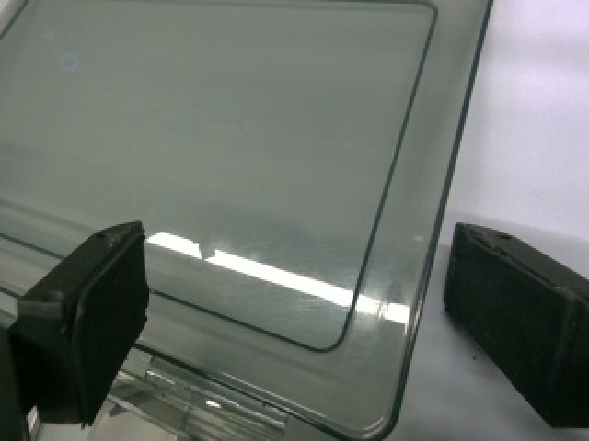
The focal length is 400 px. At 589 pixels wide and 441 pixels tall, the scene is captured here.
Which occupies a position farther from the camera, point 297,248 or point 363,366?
point 297,248

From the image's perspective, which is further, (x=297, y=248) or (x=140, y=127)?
(x=140, y=127)

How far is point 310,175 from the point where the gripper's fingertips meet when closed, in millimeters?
20

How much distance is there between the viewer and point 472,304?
8.4cm

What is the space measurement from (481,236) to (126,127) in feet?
0.35

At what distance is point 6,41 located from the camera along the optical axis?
160 millimetres

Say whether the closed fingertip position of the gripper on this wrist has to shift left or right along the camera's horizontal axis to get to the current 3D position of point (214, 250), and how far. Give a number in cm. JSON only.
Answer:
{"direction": "left", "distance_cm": 1.9}

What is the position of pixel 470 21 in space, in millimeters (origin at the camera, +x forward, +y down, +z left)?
(119, -57, -50)

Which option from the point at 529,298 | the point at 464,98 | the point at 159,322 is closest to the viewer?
the point at 529,298

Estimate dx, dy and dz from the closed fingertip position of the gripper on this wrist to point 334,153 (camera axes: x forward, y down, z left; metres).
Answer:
(0.002, -0.025, -0.012)

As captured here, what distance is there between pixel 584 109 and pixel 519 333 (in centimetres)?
7.0

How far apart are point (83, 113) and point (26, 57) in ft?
0.17

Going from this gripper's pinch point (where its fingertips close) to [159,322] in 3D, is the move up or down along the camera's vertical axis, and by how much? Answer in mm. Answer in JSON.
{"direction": "down", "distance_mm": 18}

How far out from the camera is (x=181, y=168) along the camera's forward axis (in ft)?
0.36

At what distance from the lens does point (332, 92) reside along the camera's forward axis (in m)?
0.12

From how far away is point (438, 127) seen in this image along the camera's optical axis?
111 millimetres

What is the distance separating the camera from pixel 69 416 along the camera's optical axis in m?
0.06

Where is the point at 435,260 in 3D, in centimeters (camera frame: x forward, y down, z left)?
(9.8, 0.9, -3.3)

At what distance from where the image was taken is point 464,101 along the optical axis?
0.11m

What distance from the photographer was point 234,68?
13.1cm

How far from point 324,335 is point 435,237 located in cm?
3.2

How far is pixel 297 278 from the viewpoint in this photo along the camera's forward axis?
0.09 meters

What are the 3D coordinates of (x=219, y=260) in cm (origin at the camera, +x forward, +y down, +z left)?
(9.7, 1.0, 1.8)

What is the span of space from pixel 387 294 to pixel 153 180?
0.07m

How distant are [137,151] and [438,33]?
9.6 cm

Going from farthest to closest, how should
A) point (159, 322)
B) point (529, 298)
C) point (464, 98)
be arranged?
point (464, 98), point (159, 322), point (529, 298)

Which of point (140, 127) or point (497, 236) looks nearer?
point (497, 236)
